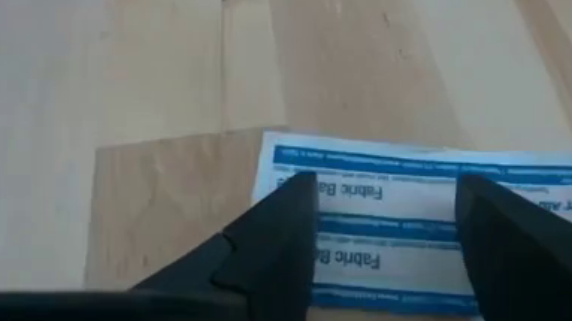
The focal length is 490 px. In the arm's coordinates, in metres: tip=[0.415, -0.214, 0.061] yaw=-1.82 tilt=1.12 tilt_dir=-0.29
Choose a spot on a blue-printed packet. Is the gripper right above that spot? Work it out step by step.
Blue-printed packet: at (390, 266)
Spot straight below the gripper: (385, 216)
Error right in the image ≈ 0.001 m
Error up in the image ≈ -0.011 m
Image right, in the arm's axes = (cos(yaw), sin(yaw)) = (cos(-1.82), sin(-1.82)) = (-0.247, -0.969)
Image up, in the arm's axes = (-sin(yaw), cos(yaw)) = (0.969, -0.247)
Move = error right * image right + error up * image up = 0.001 * (-0.247, -0.969) + (-0.011) * (0.969, -0.247) = (-0.011, 0.002) m
Goal = tip + move = (0.415, -0.214) + (-0.011, 0.002) = (0.404, -0.212) m
Length of the move = sqrt((-0.011)^2 + 0.002^2) = 0.011 m
Lined up (within 0.02 m)? 0.011 < 0.02, so yes
